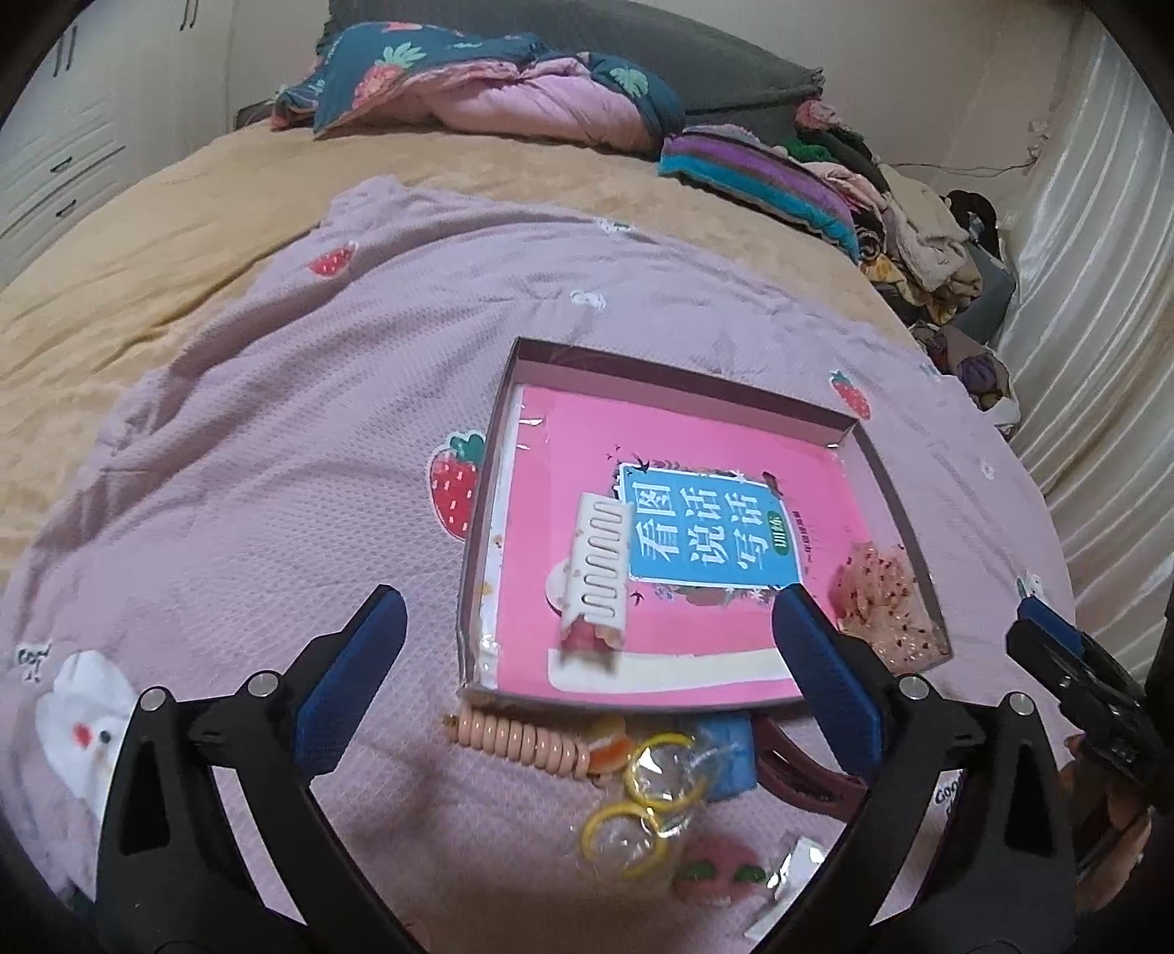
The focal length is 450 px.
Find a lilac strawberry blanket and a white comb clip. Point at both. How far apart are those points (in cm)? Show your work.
Lilac strawberry blanket: pixel (246, 494), depth ~ 20.8 cm
White comb clip: pixel (596, 571), depth ~ 19.8 cm
Gap in the image plane ~ 20.3 cm
Depth gap = 20.8 - 19.8 = 1.0 cm
Distance = sqrt(gap in the image plane**2 + depth gap**2) = sqrt(20.3**2 + 1.0**2) = 20.3 cm
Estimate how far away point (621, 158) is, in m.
1.015
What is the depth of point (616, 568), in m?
0.202
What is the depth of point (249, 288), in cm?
32.5
